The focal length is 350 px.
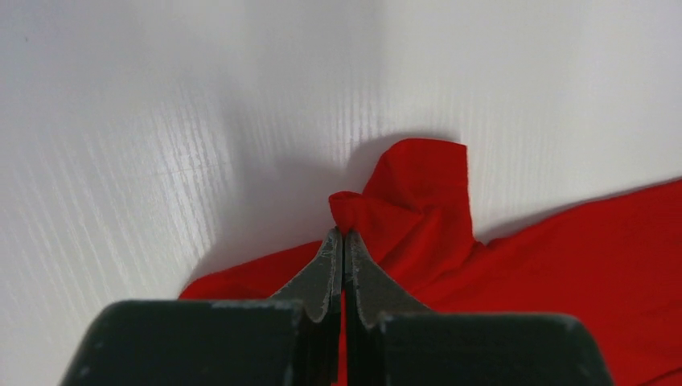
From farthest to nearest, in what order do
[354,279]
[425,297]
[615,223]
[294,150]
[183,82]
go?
[615,223] > [425,297] > [294,150] > [183,82] > [354,279]

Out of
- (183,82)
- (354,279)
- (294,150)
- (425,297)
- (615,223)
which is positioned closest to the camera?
(354,279)

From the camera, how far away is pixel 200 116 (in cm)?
15.8

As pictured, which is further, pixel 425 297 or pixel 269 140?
pixel 425 297

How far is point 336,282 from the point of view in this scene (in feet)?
0.298

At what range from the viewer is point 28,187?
150 millimetres

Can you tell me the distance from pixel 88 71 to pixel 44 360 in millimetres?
147

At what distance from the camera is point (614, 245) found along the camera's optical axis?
9.91 inches

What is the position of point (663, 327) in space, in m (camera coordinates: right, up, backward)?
(0.275, -0.115, -0.299)

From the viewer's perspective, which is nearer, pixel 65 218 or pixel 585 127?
pixel 65 218

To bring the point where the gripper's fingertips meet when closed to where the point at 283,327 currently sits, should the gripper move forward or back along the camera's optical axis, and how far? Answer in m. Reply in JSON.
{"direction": "back", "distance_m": 0.117}

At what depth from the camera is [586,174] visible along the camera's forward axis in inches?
8.97

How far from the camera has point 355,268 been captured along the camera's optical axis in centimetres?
9.8

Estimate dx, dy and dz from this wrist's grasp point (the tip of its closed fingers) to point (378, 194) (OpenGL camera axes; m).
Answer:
(0.018, 0.019, -0.037)

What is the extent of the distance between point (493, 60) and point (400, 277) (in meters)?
0.129

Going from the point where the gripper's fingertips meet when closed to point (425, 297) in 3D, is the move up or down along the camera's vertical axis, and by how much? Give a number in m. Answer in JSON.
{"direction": "down", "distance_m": 0.044}

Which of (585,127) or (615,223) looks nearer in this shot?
(585,127)

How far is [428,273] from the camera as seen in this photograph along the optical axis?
200mm

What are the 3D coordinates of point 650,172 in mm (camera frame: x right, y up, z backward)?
(214, 17, -242)

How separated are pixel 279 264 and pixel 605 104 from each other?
0.220 meters

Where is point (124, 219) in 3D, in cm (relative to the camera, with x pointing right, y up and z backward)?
(-10.6, -1.1, -16.4)

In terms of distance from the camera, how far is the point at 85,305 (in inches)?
6.75

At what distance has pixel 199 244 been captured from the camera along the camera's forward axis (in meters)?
0.177

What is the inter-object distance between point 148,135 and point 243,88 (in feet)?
0.155

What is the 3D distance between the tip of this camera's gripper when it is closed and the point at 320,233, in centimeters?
4.4

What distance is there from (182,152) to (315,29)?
0.084 m

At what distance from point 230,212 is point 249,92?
0.060 meters
